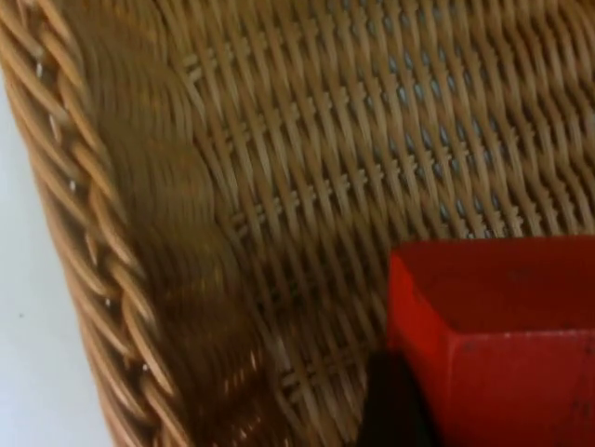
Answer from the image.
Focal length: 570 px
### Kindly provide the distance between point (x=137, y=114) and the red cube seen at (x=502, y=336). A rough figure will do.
I get 9 cm.

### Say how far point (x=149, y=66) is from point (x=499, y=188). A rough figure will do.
~11 cm

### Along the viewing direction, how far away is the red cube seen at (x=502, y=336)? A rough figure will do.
Looks like 8 cm.

